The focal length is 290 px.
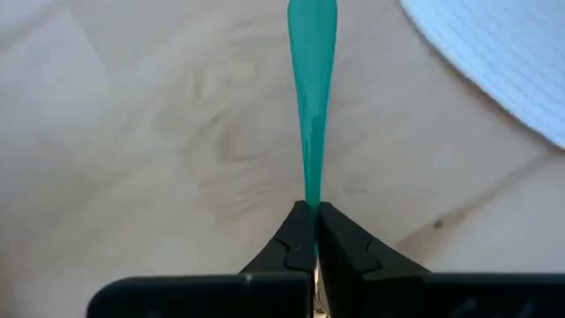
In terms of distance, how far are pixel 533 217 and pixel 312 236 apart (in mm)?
112

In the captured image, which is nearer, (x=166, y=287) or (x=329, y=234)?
(x=166, y=287)

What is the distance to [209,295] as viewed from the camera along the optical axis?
0.117 feet

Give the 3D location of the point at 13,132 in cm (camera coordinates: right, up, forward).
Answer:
(-15.7, 1.7, 16.4)

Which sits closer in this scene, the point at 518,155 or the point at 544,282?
the point at 544,282

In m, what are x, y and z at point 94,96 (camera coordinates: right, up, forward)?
(-0.103, 0.035, 0.153)

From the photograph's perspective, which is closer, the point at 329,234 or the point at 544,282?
the point at 544,282

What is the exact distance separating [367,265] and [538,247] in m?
0.11

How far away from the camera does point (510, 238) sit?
4.93 inches

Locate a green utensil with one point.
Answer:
(311,98)

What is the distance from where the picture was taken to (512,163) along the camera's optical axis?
125 millimetres

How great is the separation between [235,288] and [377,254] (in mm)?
42

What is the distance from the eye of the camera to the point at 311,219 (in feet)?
0.29

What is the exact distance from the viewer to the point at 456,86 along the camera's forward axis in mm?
128

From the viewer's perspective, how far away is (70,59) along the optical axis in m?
0.16

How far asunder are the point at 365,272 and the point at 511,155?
0.358 ft

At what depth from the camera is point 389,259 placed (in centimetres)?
6.4

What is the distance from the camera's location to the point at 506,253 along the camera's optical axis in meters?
0.13
